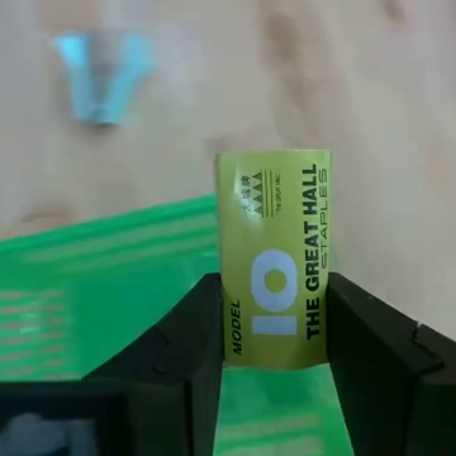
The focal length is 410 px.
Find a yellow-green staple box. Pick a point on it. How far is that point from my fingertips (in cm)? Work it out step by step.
Where the fingertips would meet: at (283, 299), depth ≈ 10.9 cm
Yellow-green staple box: at (272, 183), depth ≈ 9.0 cm
Ahead = object depth − fingertip depth = 9.0 − 10.9 = -1.9 cm
Right of the fingertips ≈ -0.4 cm
Down from the fingertips ≈ -2.9 cm
Straight-line distance = √(ahead² + right² + down²) = √((-1.9)² + (-0.4)² + (-2.9)²) = 3.5 cm
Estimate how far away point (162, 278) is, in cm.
23.0
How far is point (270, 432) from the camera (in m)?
0.206
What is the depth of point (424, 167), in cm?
22.7
